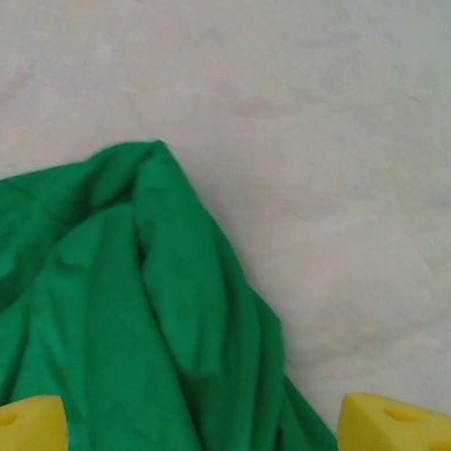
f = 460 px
### Does the green cloth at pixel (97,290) lie on the left-hand or right-hand side of the gripper?
Left

### By how much should the gripper move forward to bring its tips level with the green cloth?
14 centimeters

